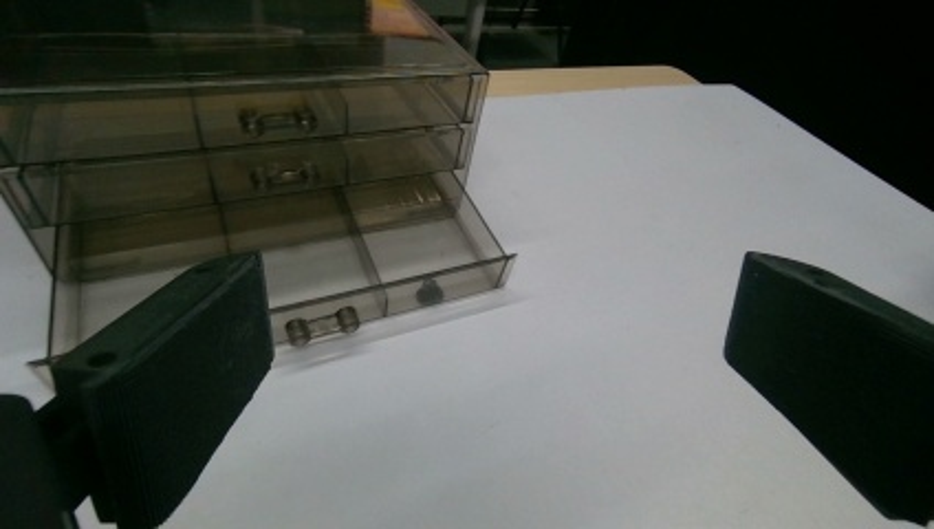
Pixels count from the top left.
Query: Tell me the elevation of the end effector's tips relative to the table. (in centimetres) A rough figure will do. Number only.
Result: 14
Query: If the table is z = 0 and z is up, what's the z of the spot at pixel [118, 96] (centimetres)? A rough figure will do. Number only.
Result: 10
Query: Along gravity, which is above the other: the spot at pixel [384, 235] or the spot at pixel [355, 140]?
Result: spot at pixel [355, 140]
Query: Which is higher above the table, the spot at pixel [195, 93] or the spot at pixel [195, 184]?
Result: spot at pixel [195, 93]
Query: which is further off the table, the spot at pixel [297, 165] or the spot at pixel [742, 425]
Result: spot at pixel [297, 165]
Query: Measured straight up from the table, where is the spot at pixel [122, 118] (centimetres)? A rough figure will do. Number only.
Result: 9
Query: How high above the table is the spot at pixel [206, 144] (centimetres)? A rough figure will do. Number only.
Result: 7
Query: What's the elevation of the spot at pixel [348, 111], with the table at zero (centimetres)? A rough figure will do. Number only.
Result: 8
